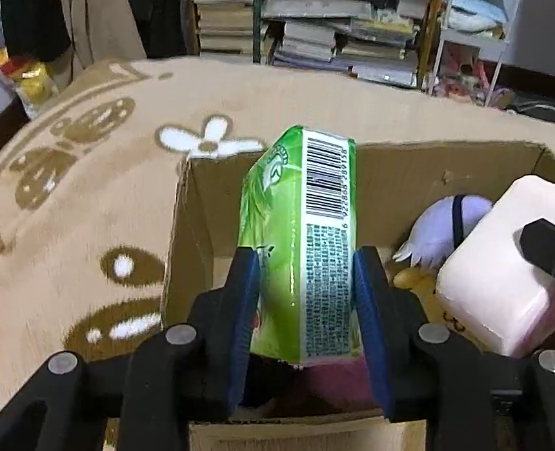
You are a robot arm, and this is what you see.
which of the surface at (x=7, y=164) and the surface at (x=313, y=167) does the camera see from farther away
Answer in JSON.
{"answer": "surface at (x=7, y=164)"}

Of the surface at (x=105, y=239) and the surface at (x=301, y=159), which is a longer way from the camera? Answer in JSON.
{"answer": "surface at (x=105, y=239)"}

Depth of the surface at (x=56, y=48) from the viewer (centimeters)? Answer in JSON.
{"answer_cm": 88.5}

how far away is the surface at (x=160, y=159) from the camera in this shot
In centimeters, please. Answer in JSON.
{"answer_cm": 37.1}

Camera distance of the surface at (x=277, y=167) (centimeters)? Answer in JSON.
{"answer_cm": 12.9}

